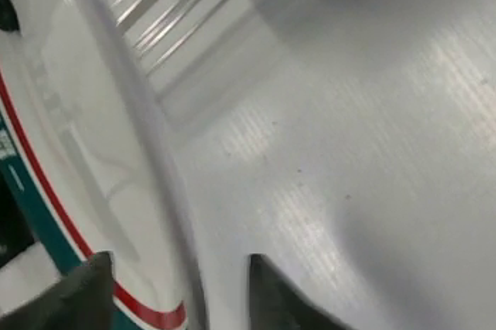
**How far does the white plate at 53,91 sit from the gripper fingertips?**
About 9.2 cm.

